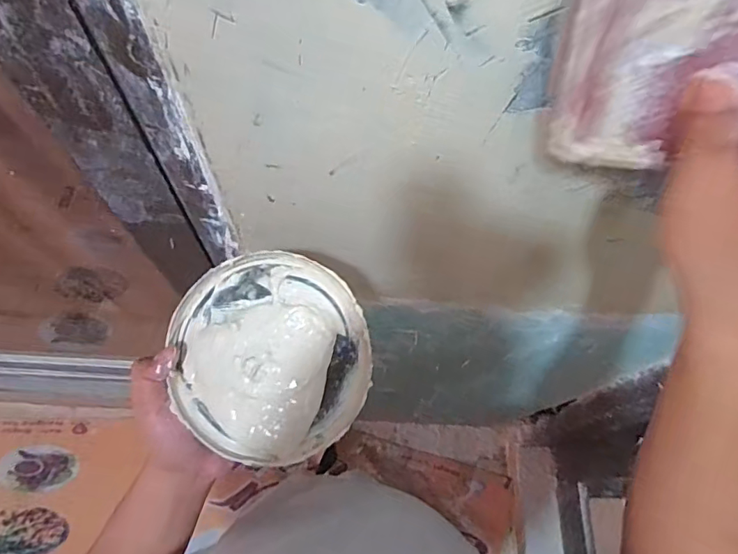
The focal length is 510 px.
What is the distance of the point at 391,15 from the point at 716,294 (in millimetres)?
209

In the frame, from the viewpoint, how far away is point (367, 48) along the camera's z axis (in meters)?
0.276

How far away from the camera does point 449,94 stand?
1.003 feet

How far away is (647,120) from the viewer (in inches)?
10.07

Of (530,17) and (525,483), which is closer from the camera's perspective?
(530,17)

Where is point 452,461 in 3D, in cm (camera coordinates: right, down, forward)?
(22.6, 50.5, 143.5)

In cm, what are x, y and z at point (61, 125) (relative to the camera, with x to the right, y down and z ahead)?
(-21.6, -10.6, 34.6)

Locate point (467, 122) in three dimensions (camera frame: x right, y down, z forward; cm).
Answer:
(6.2, -9.8, 32.8)

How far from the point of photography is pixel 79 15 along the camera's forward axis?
0.875 ft

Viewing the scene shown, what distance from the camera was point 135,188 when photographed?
42.4 centimetres

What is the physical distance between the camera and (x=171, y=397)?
364mm

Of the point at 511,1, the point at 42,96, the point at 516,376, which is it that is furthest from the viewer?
the point at 516,376

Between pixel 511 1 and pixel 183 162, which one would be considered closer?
pixel 511 1

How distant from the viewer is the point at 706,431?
0.985 ft

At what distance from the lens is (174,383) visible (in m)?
0.374

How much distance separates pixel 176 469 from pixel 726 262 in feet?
1.200

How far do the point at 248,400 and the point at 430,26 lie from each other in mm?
271

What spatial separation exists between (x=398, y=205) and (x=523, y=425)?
1.114 meters

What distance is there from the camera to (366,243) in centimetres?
48.2

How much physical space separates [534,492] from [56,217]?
5.629 ft

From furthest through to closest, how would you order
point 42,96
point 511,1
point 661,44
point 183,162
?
point 183,162 > point 42,96 > point 511,1 > point 661,44

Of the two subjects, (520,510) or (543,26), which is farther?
(520,510)

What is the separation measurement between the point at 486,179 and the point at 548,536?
120.3cm
